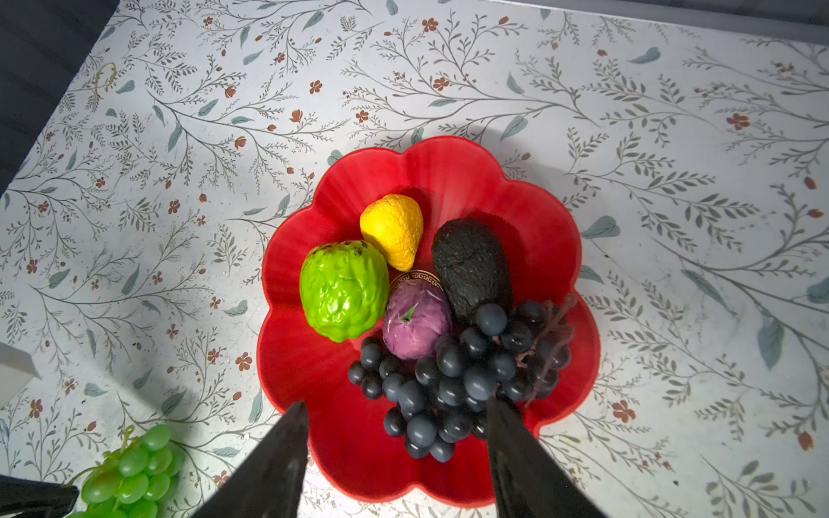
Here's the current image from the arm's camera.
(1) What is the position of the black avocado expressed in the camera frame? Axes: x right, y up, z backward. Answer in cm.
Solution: (4.9, 0.1, -21.2)
